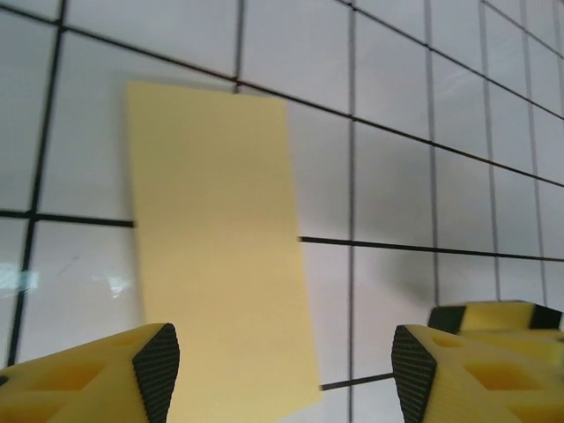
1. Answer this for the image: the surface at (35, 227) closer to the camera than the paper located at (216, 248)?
yes
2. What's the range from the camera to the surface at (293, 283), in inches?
9.2 inches
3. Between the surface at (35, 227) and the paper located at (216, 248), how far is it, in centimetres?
9.1 centimetres
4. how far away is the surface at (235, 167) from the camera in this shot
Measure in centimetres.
22.1 centimetres
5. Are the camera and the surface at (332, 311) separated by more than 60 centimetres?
no
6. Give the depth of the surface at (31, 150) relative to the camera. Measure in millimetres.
167 millimetres
